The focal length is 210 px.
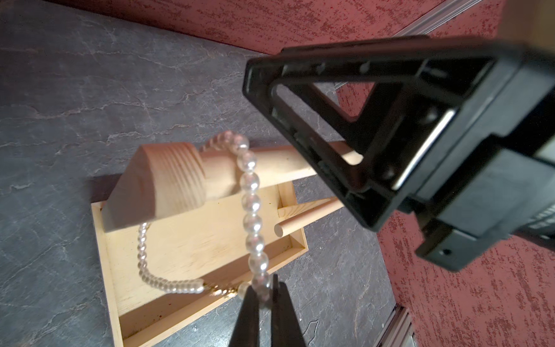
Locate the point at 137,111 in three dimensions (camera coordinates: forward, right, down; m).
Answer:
(0.288, -0.195, -0.081)

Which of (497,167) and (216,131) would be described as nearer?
(497,167)

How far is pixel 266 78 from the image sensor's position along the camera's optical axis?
90 millimetres

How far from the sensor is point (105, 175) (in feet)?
0.817

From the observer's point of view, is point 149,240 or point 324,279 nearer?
point 149,240

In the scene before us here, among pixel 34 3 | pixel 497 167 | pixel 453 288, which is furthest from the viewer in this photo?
pixel 453 288

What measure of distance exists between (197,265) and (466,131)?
31.7cm

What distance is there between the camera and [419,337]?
694 millimetres

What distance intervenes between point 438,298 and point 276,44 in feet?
2.569

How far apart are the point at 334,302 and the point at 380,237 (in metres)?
0.340

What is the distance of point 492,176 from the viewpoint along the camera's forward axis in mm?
68

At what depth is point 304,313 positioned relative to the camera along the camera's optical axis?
0.418 meters

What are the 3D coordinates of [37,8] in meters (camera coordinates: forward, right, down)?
(0.235, -0.282, -0.181)

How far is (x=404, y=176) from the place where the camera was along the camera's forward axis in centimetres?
7.7

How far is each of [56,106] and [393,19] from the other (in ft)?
2.208

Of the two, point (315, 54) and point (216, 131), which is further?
point (216, 131)

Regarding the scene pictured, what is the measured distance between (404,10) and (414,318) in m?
0.811

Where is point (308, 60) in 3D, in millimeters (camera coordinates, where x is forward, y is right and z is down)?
(81, 11, -40)

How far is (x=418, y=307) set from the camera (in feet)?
2.248

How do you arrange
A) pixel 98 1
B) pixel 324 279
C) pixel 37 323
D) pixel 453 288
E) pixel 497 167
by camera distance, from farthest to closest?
pixel 453 288 > pixel 324 279 > pixel 98 1 > pixel 37 323 > pixel 497 167

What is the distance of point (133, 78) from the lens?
29.3cm

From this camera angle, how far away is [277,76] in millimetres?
88

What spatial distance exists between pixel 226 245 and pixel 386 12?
576mm
